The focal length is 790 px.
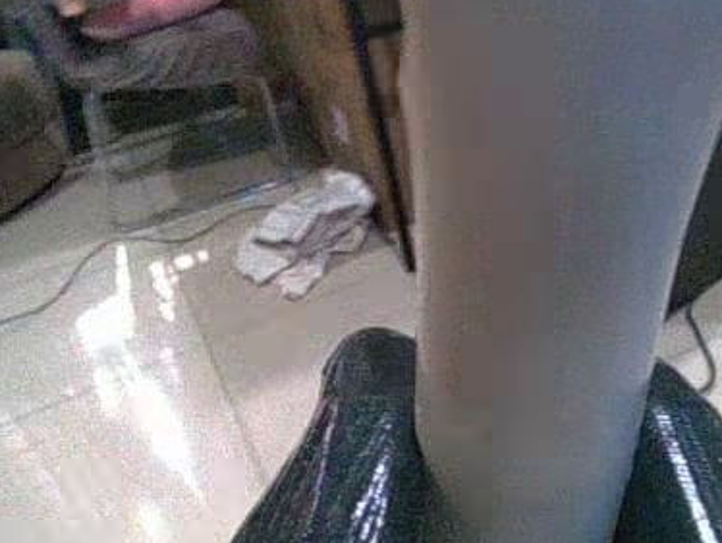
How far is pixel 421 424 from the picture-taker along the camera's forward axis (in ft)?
0.221

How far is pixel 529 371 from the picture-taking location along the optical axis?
0.060m

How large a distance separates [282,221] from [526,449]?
58.52 inches

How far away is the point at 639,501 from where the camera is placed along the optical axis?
0.069m

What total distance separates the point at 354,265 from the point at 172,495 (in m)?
0.561

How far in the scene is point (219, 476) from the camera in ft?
3.672

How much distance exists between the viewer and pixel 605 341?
0.196ft

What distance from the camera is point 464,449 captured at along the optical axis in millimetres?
64

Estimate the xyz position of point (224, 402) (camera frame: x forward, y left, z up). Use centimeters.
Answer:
(124.9, 21.3, -20.8)

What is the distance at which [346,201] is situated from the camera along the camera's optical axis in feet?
4.946

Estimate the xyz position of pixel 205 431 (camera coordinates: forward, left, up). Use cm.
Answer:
(120.3, 23.4, -24.4)

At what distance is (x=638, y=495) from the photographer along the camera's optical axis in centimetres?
6.9

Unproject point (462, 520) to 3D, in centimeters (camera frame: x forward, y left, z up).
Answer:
(6.6, -0.9, -2.2)

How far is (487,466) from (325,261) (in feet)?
4.760

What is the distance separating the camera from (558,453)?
6.4cm
